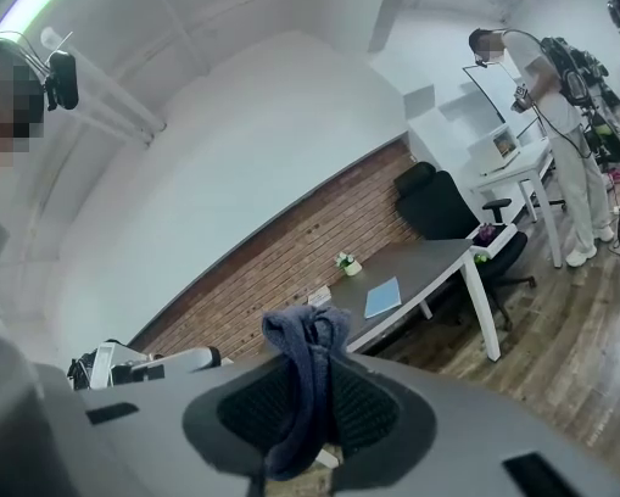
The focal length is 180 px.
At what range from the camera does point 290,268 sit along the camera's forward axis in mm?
1410

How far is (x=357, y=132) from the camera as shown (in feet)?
4.179

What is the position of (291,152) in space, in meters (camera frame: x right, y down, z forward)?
(-0.132, -0.702, 1.274)

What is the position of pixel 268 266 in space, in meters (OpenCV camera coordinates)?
(-0.325, 0.136, 1.412)

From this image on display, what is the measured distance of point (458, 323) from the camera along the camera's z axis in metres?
1.060

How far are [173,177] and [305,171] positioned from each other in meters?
1.079

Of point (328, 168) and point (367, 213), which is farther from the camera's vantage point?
point (367, 213)

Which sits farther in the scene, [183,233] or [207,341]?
[207,341]

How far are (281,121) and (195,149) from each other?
72.8 cm

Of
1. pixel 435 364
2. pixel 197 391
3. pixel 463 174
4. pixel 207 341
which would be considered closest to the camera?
pixel 197 391

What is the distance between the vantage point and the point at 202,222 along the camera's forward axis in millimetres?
1268

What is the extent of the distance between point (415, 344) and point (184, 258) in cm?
191.8

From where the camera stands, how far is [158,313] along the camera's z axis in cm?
128.2

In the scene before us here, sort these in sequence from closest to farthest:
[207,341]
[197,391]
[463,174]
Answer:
1. [197,391]
2. [463,174]
3. [207,341]

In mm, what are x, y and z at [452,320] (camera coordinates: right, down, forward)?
(1087, 532, 1123)

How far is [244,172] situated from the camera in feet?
4.168

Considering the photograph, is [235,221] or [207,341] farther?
[207,341]

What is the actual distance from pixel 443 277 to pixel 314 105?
1492 millimetres

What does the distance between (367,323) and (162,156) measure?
6.414 feet

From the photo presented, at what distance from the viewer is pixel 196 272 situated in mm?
1271

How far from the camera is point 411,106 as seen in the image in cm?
114.5

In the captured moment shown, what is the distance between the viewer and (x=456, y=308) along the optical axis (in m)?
1.184

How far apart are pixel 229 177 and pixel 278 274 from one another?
0.828 meters
